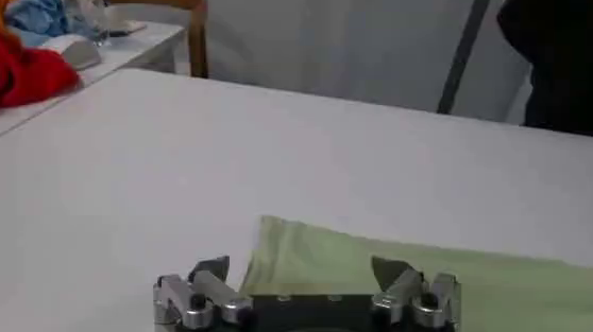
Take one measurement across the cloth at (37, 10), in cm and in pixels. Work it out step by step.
Physical span ≈ 9.7 cm
Opposite edges: (6, 24), (61, 0)
Span in the image = sqrt((61 - 6)^2 + (24 - 0)^2) = 60 px
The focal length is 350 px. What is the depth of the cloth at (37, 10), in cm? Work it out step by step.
Depth = focal length * physical span / span in the image = 350 * 9.7 / 60 = 56.6 cm
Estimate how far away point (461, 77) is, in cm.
164.4
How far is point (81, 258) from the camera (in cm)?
25.4
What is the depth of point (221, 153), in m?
0.38
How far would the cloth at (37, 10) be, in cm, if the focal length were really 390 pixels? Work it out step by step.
Depth = focal length * physical span / span in the image = 390 * 9.7 / 60 = 63.0 cm
